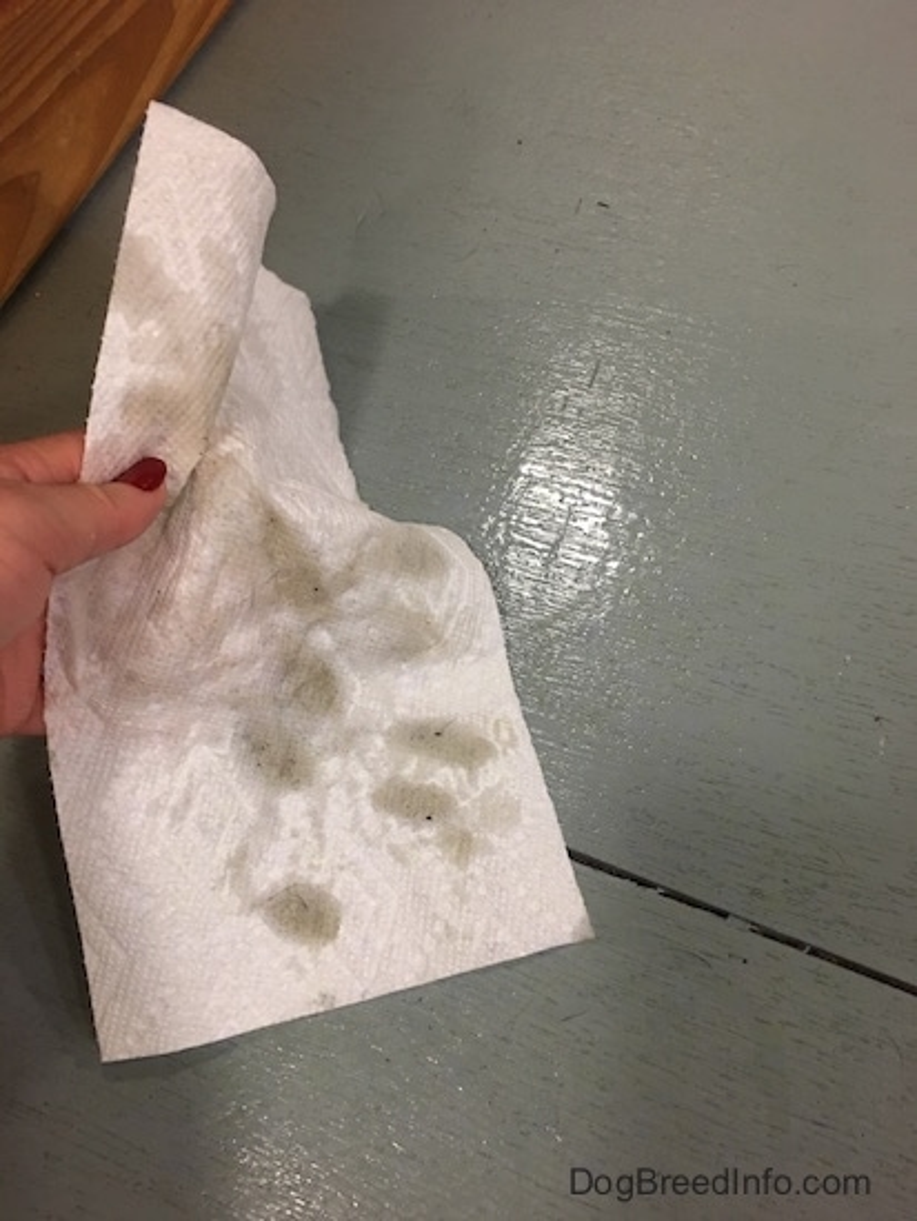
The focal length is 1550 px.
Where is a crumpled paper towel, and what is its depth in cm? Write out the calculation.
Position in the image: (274, 671)
Edges: (160, 105), (334, 1004)
Apparent size = sqrt((334 - 160)**2 + (1004 - 105)**2) = 916 px
Real size ~ 25.5 cm
Distance from the camera = focal length * real size / apparent size = 1550 * 25.5 / 916 = 43.1 cm
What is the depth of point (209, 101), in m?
0.536
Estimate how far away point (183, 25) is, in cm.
52.2
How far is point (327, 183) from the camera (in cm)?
52.3
